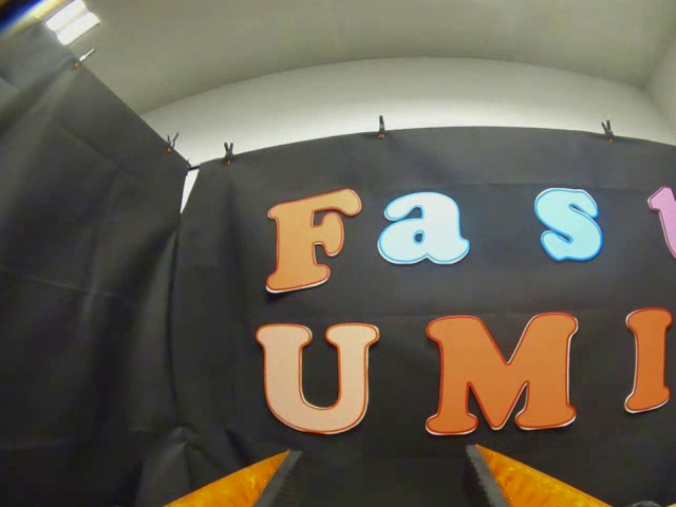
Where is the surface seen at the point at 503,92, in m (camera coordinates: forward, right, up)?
(1.430, 0.808, 0.997)

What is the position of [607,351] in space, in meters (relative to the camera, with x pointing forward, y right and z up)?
(0.535, 0.588, -0.223)

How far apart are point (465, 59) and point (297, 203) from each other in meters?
1.559

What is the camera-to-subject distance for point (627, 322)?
21.06 inches

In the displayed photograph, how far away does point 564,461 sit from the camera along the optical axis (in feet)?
1.617

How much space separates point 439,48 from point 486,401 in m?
1.997

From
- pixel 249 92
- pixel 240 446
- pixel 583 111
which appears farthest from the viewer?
pixel 249 92

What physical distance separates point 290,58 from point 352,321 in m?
1.842

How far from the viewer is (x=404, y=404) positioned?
643 mm

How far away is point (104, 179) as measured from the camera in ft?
2.163

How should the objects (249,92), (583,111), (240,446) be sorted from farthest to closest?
(249,92) > (583,111) > (240,446)

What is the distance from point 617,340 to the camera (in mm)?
534

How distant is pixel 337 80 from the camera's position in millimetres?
1647

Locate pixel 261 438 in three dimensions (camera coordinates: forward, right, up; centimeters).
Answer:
(70.8, -20.8, -51.1)

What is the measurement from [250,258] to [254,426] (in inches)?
19.37

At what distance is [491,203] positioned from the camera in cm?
74.8

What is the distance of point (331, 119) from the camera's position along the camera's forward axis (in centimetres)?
152.7

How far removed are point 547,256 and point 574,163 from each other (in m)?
0.345

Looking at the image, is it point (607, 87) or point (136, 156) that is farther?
point (607, 87)

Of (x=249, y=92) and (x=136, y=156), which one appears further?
(x=249, y=92)

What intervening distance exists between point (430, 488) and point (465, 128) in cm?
107.1

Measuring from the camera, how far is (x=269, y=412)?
0.724 metres

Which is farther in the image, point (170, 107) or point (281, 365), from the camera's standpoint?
point (170, 107)
